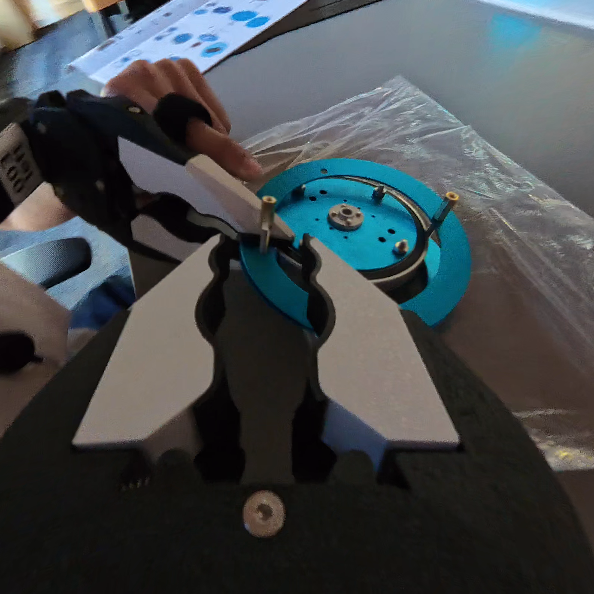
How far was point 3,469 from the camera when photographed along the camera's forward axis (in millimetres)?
57

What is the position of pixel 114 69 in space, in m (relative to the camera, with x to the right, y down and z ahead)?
(-0.279, -0.346, 0.474)

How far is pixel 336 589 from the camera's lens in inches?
1.80

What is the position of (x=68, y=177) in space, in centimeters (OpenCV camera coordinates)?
(-13.8, -7.3, 19.1)

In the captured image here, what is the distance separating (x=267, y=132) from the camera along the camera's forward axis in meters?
0.31

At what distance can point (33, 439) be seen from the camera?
0.06m

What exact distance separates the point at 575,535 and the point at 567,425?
12.7cm

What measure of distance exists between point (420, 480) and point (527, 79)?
34.7 cm

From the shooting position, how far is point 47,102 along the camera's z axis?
0.17 meters

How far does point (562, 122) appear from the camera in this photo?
0.25 meters

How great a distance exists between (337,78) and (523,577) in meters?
0.40

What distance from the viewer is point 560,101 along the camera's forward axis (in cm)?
26.4

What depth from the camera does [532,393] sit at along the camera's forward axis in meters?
0.17

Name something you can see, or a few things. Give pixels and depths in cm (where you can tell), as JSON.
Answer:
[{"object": "grey table", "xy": [483, 64], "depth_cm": 30.7}, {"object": "clear plastic bag", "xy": [505, 265]}, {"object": "brass standoff", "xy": [265, 227], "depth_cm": 16.7}, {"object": "printed sheet", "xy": [197, 33], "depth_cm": 47.8}]

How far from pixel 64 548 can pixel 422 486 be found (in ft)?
0.17
